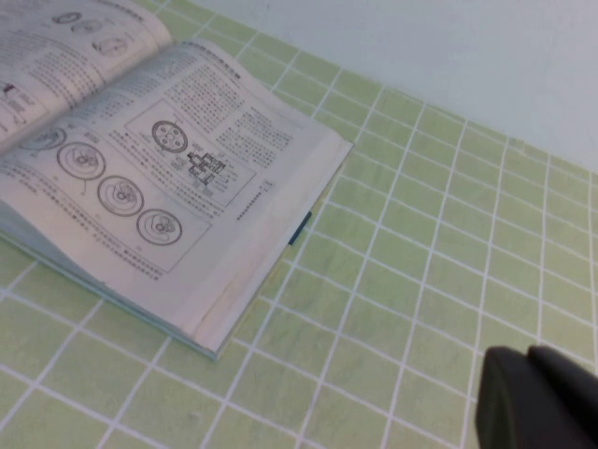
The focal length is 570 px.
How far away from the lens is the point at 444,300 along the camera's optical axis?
1.429 feet

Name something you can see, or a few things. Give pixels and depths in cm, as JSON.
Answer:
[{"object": "book", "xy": [160, 179], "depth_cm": 40.7}]

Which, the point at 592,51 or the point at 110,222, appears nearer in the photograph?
the point at 110,222

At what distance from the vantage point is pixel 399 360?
38.7cm

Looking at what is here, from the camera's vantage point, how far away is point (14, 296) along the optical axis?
0.33m

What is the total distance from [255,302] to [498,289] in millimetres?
206

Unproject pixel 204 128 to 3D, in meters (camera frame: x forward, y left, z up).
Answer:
(0.459, 0.075, 0.087)

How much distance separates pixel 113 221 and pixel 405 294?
21.7 cm

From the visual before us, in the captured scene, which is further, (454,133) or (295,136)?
(454,133)

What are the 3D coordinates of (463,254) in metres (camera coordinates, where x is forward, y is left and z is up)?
(0.477, -0.140, -0.015)

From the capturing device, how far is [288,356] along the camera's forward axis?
0.36 metres

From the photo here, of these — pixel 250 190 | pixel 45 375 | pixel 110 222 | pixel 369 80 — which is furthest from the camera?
pixel 369 80

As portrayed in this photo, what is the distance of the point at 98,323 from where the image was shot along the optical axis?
0.34 meters

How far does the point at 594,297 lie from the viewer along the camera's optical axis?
487 mm

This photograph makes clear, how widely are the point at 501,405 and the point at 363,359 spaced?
0.28 meters

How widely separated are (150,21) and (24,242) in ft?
0.90

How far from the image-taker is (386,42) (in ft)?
1.95

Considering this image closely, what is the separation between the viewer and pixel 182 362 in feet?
1.11
